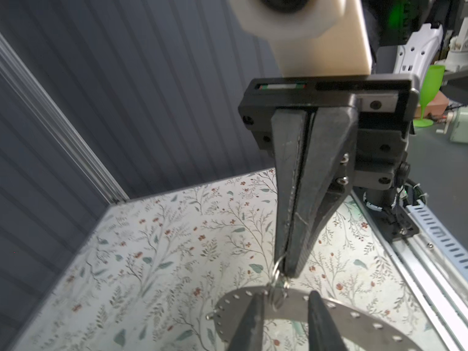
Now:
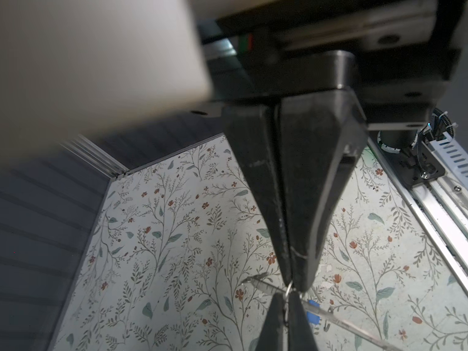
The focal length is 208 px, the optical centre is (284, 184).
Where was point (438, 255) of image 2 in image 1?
[416, 302]
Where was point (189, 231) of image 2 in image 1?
[181, 260]
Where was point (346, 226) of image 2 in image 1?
[334, 269]
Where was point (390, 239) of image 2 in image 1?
[373, 284]
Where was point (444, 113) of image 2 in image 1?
[417, 185]
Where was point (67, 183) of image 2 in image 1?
[70, 199]
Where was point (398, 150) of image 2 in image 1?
[380, 209]
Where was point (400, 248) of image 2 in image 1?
[382, 293]
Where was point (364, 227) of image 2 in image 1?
[350, 271]
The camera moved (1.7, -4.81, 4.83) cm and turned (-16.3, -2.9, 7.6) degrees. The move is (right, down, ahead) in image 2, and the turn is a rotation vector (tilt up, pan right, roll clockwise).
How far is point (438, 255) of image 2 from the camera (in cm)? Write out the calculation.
Match in image 1: (416, 302)
Lens distortion: small, but non-square pixels can throw off triangulation
Depth by eye ~ 30.1 cm
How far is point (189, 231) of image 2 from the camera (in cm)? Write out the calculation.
Match in image 1: (181, 260)
Lens distortion: small, but non-square pixels can throw off triangulation
Depth by eye ~ 45.2 cm
